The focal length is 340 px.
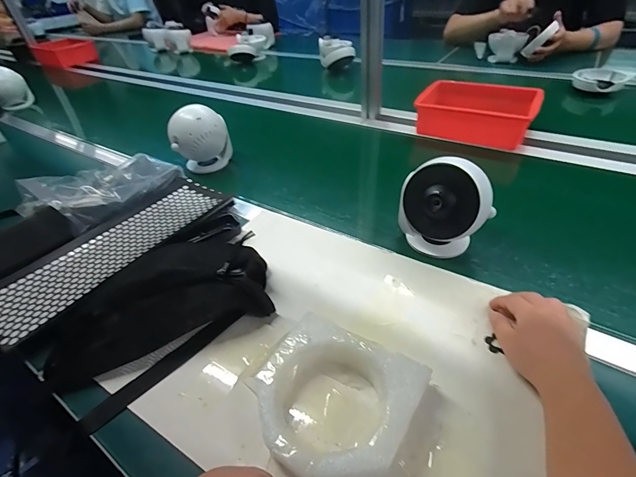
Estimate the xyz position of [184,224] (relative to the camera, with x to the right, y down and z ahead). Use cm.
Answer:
(-22.1, -2.3, 56.2)

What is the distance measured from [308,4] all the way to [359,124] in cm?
190.0

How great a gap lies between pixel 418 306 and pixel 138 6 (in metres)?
2.590

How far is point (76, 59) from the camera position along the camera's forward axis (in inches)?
75.78

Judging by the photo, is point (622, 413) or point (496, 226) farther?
point (496, 226)

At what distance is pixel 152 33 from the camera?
161.5 cm

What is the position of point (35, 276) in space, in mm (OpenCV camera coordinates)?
(-415, 55, 497)

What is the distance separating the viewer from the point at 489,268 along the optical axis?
48.3 cm

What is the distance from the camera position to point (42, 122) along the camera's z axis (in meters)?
1.414

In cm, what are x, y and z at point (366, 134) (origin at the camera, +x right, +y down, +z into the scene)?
(12.1, -26.1, 84.7)

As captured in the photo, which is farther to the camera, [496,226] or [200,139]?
[200,139]

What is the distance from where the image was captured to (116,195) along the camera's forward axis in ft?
2.045

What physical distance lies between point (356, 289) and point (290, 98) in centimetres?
83.8

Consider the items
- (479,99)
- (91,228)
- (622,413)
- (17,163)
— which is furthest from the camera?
(17,163)

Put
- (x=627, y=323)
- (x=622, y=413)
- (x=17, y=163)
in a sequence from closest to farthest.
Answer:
1. (x=622, y=413)
2. (x=627, y=323)
3. (x=17, y=163)

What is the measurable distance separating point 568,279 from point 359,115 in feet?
2.108

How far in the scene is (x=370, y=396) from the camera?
0.354 meters

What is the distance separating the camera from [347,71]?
3.878 ft

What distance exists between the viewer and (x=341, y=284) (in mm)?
480

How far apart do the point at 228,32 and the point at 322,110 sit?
3.969 feet

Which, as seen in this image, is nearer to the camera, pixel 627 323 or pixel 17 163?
pixel 627 323

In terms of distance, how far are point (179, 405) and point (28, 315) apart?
0.260 metres

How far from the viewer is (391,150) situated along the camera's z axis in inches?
34.83
